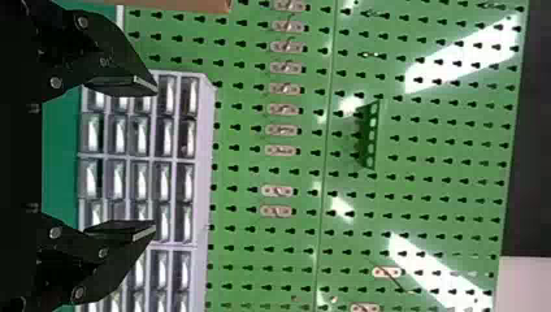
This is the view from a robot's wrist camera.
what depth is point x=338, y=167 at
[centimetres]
Roughly 78.2 centimetres.

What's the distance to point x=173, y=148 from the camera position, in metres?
About 0.584 metres from the camera.

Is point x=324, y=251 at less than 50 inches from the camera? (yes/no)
yes

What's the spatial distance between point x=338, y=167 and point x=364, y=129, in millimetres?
Approximately 127 millimetres.

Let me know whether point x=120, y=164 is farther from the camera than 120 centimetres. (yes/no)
no

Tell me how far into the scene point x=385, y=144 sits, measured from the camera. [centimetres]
Roughly 78.4 centimetres from the viewpoint.

